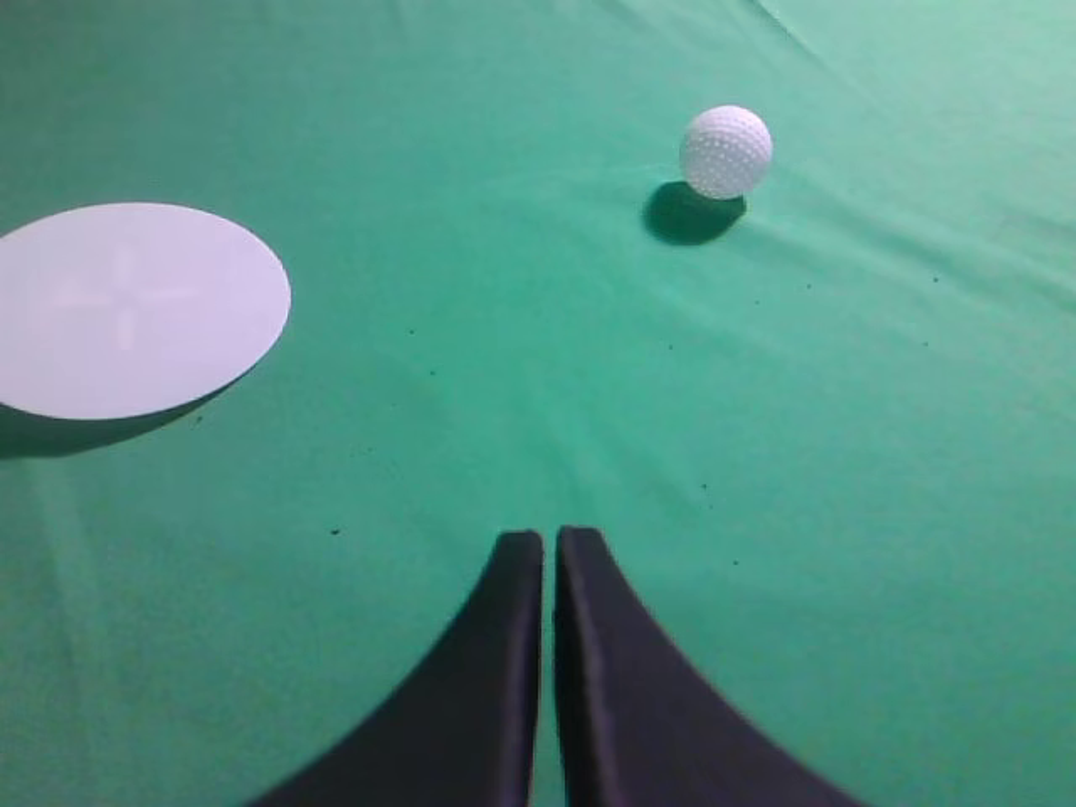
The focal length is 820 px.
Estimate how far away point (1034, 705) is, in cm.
22.0
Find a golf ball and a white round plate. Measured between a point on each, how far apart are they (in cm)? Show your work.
Golf ball: pixel (727, 152), depth: about 34.8 cm
White round plate: pixel (140, 306), depth: about 31.3 cm
Offset in the image plane: about 23.9 cm
Depth offset = 34.8 - 31.3 = 3.5 cm
Straight-line distance = sqrt(offset in the image plane^2 + depth offset^2) = sqrt(23.9^2 + 3.5^2) = 24.2 cm
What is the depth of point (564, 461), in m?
0.274
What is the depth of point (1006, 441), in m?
0.281
